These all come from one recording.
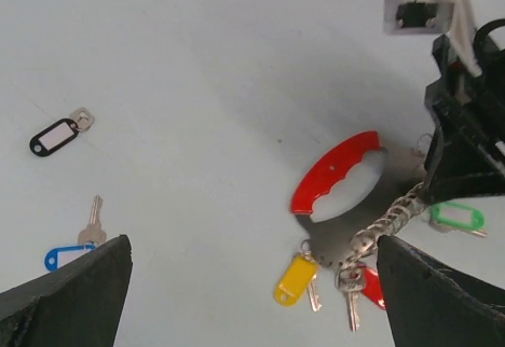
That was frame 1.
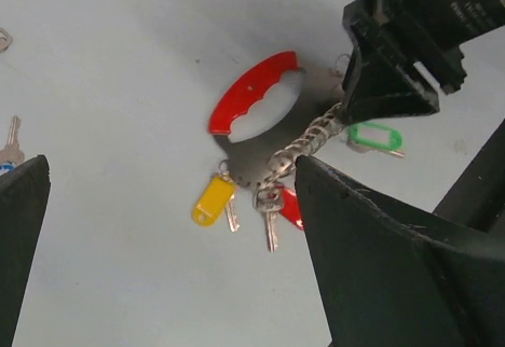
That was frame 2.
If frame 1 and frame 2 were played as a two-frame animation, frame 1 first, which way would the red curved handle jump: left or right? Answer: left
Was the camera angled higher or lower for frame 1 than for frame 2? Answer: higher
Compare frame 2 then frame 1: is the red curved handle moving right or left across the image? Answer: right
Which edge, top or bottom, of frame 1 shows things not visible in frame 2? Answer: top
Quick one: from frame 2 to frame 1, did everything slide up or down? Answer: down
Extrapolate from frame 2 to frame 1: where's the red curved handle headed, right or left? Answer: right
